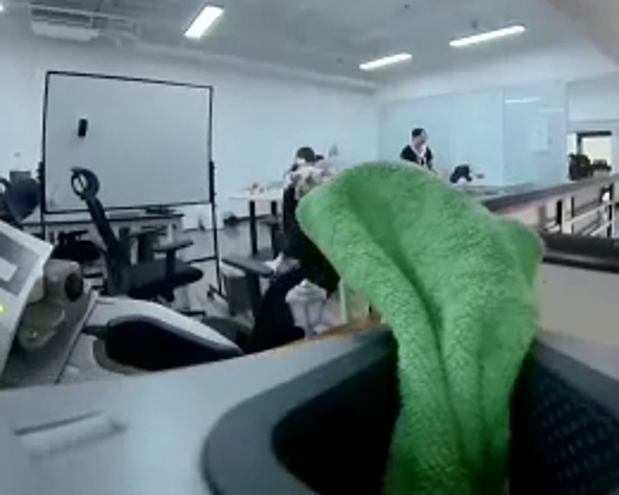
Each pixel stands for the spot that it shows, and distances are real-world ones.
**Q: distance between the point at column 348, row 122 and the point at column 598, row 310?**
Straight line: 21.6 ft.

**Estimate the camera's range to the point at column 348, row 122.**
I'd estimate 21.6 ft.

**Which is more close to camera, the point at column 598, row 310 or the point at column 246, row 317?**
The point at column 598, row 310 is closer to the camera.

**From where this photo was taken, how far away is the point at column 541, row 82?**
The camera is 13.4 ft from the point at column 541, row 82.

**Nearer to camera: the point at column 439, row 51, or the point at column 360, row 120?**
That's the point at column 439, row 51.

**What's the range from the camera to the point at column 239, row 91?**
Roughly 20.0 ft.

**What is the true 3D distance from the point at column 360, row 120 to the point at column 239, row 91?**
7.4 ft

